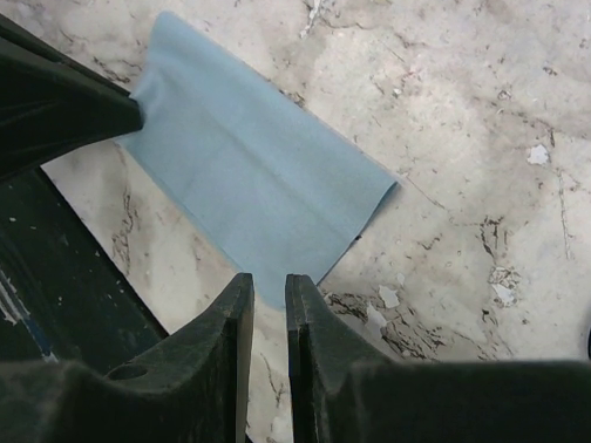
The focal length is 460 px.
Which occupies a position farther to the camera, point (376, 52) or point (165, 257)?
point (165, 257)

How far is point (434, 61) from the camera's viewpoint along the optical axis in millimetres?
163

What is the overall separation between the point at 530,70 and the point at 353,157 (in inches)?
2.54

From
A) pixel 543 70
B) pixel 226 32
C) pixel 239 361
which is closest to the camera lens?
pixel 239 361

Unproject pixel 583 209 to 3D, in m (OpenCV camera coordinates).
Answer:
(0.088, -0.004, 0.141)

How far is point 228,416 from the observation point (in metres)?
0.085

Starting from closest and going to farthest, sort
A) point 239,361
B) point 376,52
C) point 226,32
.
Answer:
point 239,361, point 376,52, point 226,32

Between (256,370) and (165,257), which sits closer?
(256,370)

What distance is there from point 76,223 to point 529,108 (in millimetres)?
212

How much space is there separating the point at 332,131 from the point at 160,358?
4.71 inches

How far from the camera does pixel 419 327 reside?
6.32 inches

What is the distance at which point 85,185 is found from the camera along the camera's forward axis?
235 mm

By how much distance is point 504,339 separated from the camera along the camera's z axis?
0.149m

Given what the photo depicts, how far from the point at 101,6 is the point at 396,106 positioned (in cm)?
16.8

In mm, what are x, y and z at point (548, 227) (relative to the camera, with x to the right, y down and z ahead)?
(79, 2, 145)

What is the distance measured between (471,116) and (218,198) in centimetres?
10.5

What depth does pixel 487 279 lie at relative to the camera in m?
0.152

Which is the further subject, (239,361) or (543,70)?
(543,70)

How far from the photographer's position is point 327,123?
179 millimetres

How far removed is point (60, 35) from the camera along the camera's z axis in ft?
0.817

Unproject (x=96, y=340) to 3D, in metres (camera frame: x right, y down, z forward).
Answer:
(-0.098, 0.059, 0.226)

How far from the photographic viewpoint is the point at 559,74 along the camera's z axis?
14.6cm

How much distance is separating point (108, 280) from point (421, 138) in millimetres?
161
